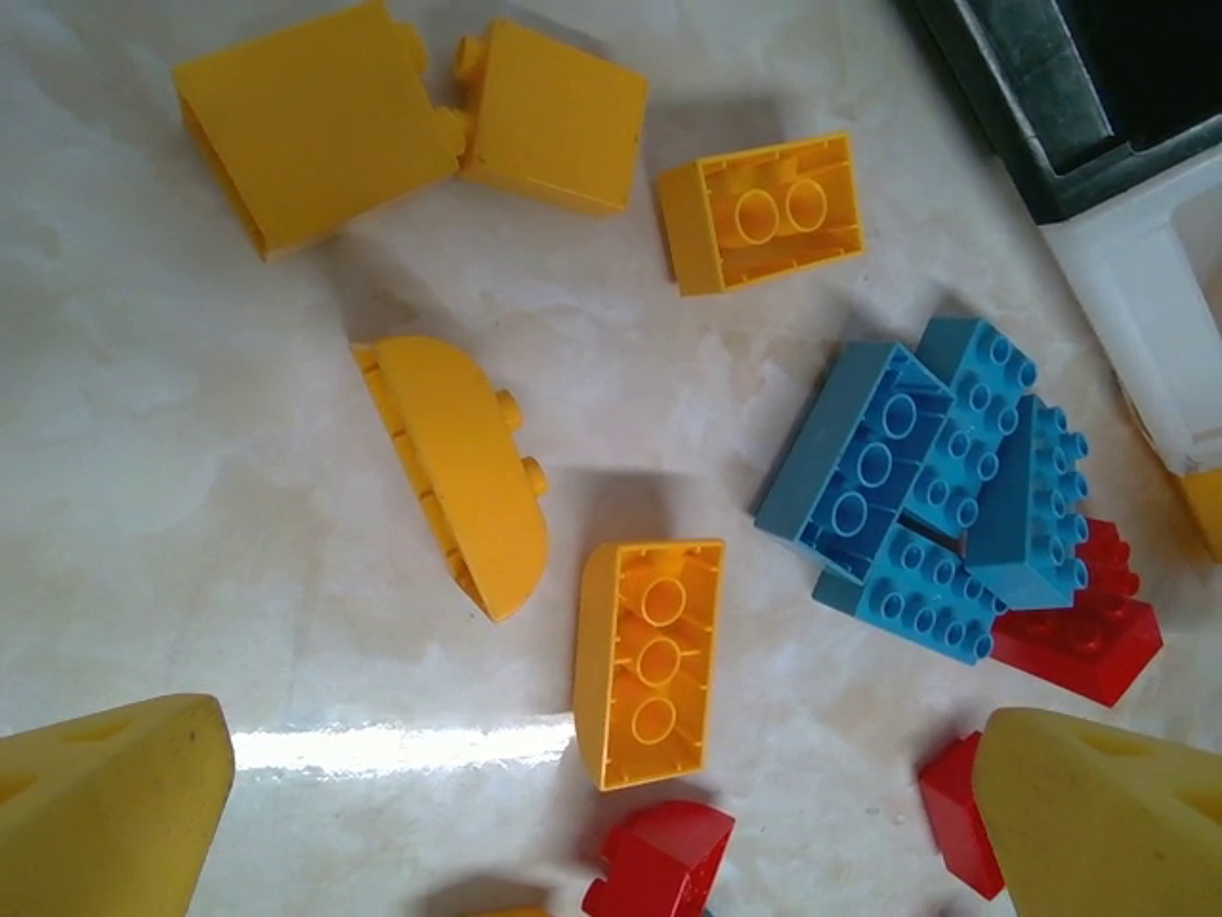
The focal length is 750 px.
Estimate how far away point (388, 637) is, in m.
0.18
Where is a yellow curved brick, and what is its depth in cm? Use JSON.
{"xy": [646, 629], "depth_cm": 19.3}
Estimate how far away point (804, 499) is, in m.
0.21
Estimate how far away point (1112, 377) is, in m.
0.29
